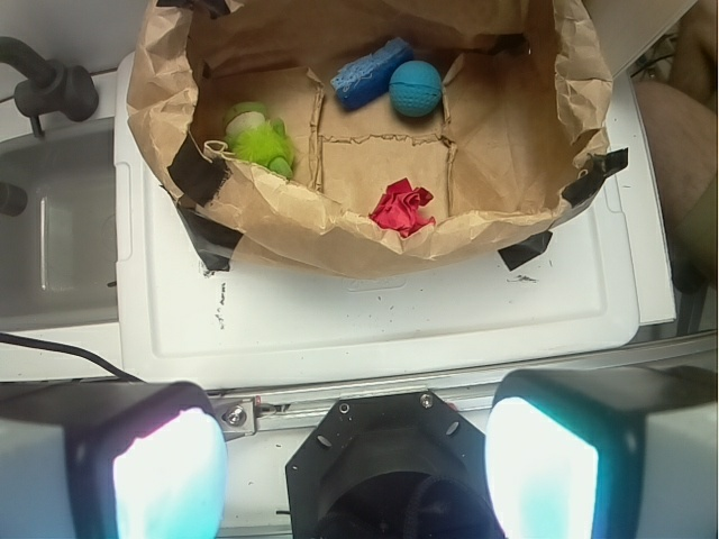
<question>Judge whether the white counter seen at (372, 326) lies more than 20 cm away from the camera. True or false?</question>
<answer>true</answer>
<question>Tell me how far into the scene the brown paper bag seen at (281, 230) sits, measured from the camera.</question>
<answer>about 18.0 cm</answer>
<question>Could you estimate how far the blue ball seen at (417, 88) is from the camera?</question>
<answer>about 26.5 cm</answer>
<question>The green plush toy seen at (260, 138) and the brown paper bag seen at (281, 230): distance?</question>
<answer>about 12.2 cm</answer>
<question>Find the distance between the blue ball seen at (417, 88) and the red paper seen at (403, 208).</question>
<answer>about 9.1 cm</answer>
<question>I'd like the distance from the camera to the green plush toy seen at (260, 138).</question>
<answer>about 26.9 cm</answer>
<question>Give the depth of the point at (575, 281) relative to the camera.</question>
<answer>about 28.6 cm</answer>
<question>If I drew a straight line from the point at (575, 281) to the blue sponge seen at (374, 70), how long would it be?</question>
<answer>about 22.8 cm</answer>
